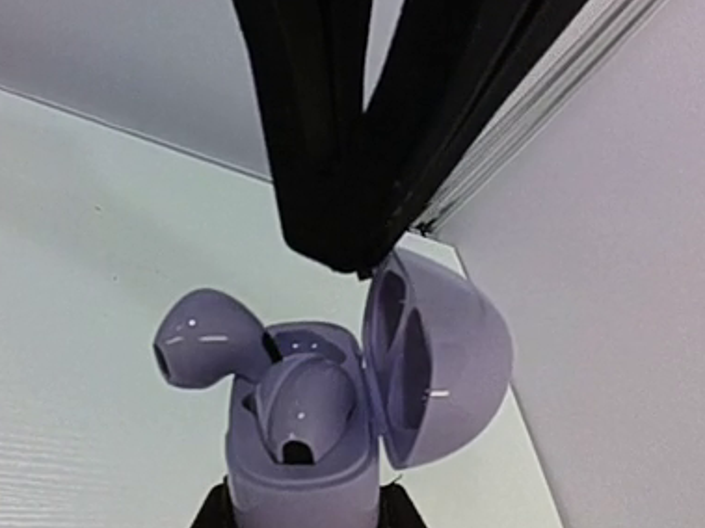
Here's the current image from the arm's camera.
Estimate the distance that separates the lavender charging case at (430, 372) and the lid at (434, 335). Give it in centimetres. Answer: 0.5 cm
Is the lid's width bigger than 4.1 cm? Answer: no
